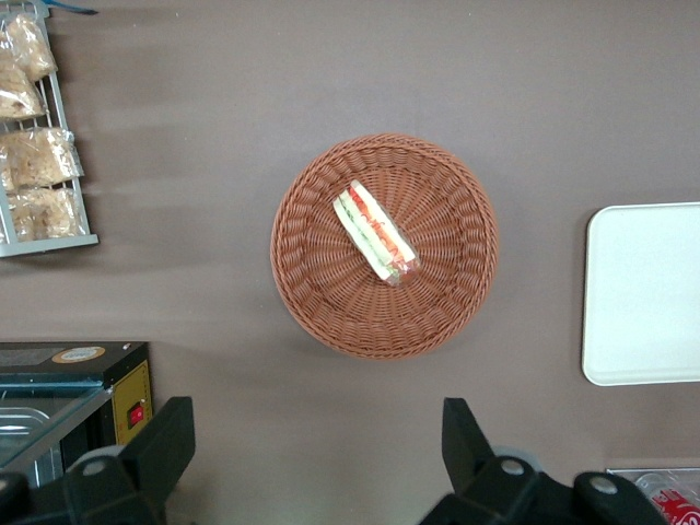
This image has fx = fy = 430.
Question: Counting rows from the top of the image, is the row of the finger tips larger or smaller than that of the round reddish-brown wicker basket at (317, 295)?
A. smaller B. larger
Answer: B. larger

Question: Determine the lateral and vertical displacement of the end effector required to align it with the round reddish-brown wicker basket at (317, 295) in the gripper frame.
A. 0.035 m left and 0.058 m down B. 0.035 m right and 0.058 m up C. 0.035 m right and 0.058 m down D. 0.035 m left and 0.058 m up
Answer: A. 0.035 m left and 0.058 m down

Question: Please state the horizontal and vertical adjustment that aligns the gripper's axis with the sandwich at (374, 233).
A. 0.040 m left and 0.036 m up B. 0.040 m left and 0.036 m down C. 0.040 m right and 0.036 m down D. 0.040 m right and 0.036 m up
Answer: D. 0.040 m right and 0.036 m up

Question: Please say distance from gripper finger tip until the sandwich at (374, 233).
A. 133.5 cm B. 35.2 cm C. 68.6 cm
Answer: B. 35.2 cm

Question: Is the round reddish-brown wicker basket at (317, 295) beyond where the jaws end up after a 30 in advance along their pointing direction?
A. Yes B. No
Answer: B. No

